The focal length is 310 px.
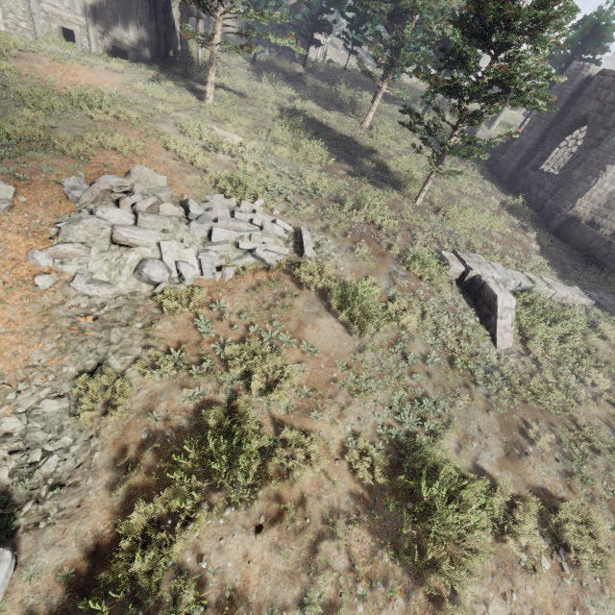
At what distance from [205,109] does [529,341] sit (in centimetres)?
1509

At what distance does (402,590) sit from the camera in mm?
4371

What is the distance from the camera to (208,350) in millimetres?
5887

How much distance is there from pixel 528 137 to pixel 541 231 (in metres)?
6.66

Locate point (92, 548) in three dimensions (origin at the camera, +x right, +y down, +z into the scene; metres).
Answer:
(-2.57, 2.88, 3.67)

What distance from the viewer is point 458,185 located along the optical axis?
15930 mm

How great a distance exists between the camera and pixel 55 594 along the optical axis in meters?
3.38

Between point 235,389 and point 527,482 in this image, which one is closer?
point 235,389

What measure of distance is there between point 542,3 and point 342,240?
353 inches

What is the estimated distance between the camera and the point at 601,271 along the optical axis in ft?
45.4

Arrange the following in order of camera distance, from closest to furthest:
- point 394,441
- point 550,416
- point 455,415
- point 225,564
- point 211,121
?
point 225,564
point 394,441
point 455,415
point 550,416
point 211,121

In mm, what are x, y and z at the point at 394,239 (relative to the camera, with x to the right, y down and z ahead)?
(2919, -2274, 10320)

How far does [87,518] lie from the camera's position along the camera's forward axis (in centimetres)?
387

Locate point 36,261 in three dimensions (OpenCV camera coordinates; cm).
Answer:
(-504, -85, 571)

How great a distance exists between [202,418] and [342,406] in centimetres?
252

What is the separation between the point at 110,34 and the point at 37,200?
15.6 m

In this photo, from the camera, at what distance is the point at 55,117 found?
30.1ft

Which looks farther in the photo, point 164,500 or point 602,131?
point 602,131

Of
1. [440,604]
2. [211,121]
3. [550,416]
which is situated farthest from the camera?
[211,121]

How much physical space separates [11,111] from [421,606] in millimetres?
14501

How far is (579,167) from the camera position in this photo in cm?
1555

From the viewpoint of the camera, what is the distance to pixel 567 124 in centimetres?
1658

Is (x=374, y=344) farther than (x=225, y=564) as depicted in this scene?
Yes
